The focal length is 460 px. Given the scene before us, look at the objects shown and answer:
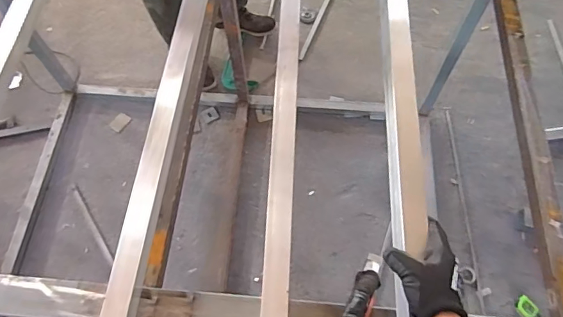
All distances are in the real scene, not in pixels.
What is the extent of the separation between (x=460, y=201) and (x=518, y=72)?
74.8cm

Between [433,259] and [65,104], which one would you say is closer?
[433,259]

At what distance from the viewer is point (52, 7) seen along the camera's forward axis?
81.14 inches

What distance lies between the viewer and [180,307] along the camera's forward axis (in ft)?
2.382

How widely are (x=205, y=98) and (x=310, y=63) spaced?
19.95 inches

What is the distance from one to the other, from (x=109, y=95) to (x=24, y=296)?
3.974 ft

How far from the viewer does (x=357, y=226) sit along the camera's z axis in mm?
1669

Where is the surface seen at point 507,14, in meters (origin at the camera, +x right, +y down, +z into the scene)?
(0.524, -0.335, 1.032)

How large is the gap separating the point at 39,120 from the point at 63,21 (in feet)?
1.631

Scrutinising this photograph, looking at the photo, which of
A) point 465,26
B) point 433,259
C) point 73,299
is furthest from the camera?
point 465,26

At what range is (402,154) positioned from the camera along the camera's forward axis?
0.712 metres

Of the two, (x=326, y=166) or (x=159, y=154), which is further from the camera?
(x=326, y=166)

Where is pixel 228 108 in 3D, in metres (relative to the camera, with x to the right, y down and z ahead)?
(-0.208, -0.200, 1.793)

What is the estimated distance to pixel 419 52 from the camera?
1.835 m

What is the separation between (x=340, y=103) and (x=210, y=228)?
718 millimetres

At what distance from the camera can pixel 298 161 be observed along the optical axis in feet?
5.449

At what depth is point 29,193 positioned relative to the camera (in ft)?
5.386

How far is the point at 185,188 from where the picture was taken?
1670 mm

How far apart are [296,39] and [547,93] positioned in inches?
58.07

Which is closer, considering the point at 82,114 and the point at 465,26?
the point at 465,26

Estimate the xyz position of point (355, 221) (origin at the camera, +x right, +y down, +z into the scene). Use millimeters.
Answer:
(270, 228, 1677)

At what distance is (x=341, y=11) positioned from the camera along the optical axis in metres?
2.019

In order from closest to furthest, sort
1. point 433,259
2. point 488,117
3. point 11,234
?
point 433,259 < point 11,234 < point 488,117
